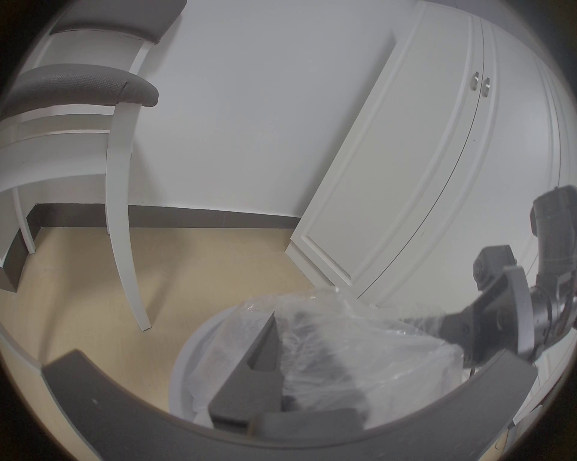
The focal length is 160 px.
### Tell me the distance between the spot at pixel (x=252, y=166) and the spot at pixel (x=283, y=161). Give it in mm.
158 mm

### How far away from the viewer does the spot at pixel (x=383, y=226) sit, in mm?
464 mm

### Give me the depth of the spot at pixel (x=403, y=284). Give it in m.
0.413 m

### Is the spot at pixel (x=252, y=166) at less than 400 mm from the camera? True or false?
False

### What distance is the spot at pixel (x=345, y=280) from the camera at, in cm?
55.4 cm

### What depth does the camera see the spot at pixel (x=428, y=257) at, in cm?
36.3 cm

